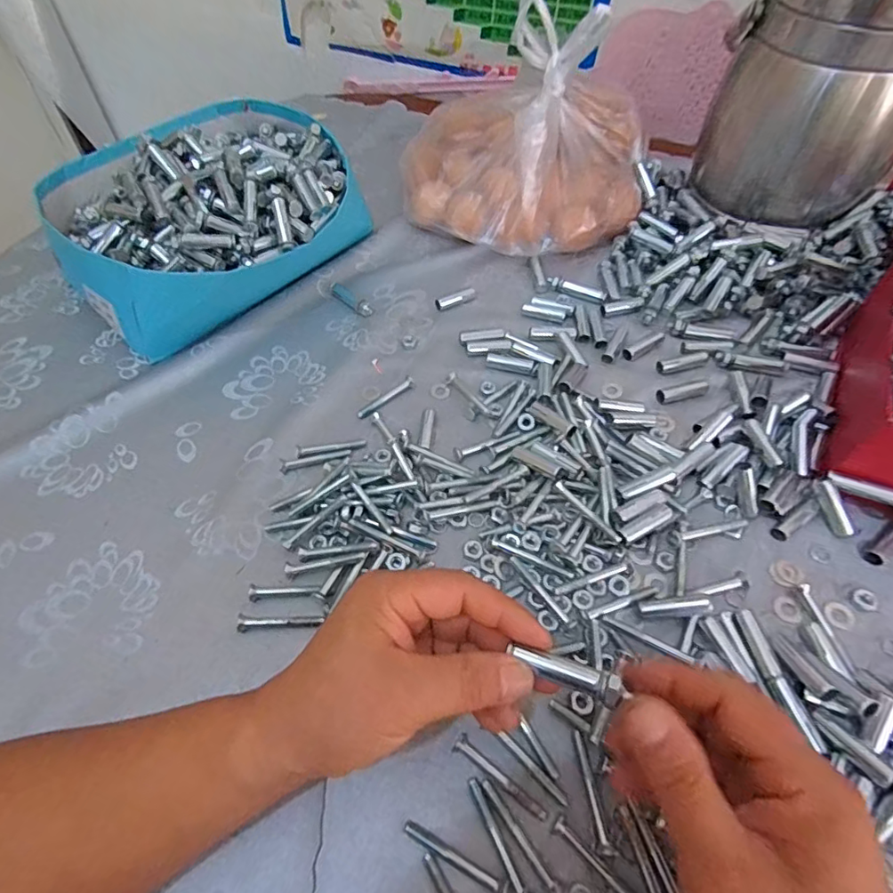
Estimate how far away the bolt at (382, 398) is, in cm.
44.6
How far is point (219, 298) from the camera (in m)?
0.48
